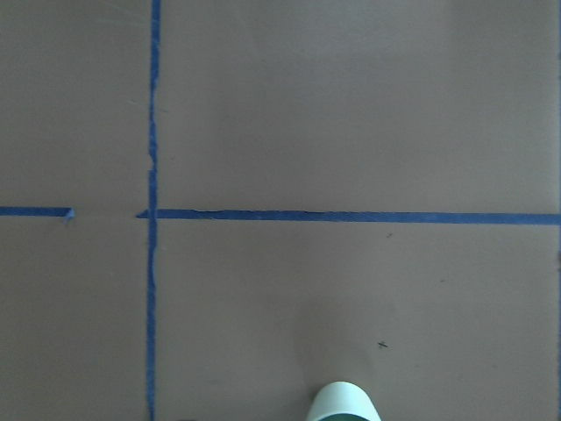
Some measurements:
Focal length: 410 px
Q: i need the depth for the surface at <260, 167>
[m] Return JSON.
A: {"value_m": 0.414}
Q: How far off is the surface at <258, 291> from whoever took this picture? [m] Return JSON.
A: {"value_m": 0.412}
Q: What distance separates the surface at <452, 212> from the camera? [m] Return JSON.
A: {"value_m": 0.390}
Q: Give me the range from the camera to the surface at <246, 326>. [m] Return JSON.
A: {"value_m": 0.413}
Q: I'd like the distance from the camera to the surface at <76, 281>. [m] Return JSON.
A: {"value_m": 0.438}
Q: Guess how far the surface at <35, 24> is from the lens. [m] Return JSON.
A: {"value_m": 0.448}
